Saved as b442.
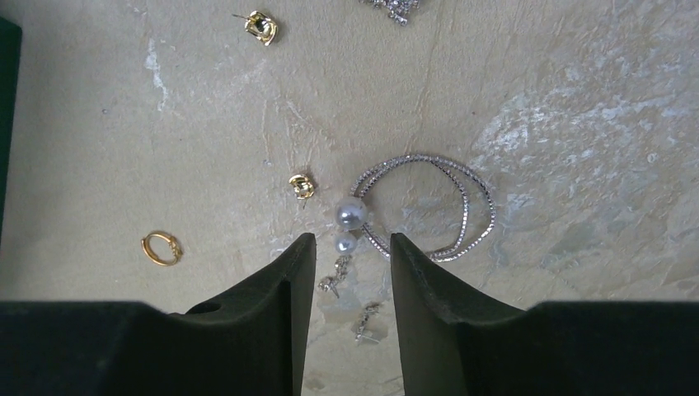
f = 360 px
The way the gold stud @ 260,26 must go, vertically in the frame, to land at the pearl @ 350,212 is down.
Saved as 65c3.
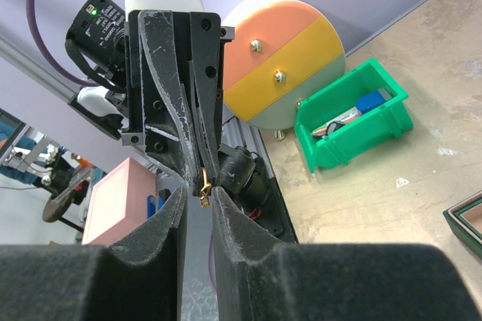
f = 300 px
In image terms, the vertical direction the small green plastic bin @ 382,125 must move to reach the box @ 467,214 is down.
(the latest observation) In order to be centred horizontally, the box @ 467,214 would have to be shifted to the left.
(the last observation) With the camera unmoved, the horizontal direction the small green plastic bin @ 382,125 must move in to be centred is left.
